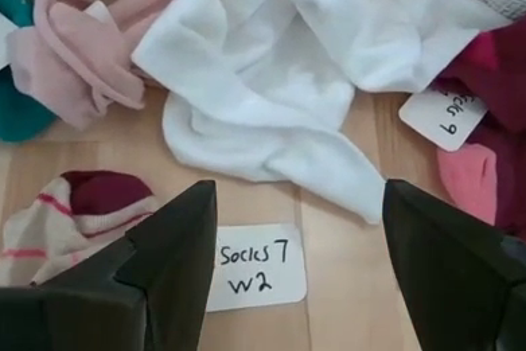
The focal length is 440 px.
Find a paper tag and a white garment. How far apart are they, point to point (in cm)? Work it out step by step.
Paper tag: at (260, 276), depth: about 19.5 cm
White garment: at (318, 22), depth: about 20.6 cm
Gap across the image: about 12.0 cm
Depth gap = 20.6 - 19.5 = 1.1 cm
Total distance = sqrt(gap across the image^2 + depth gap^2) = sqrt(12.0^2 + 1.1^2) = 12.1 cm
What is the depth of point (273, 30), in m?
0.21
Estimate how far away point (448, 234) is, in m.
0.07
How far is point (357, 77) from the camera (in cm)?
21.6
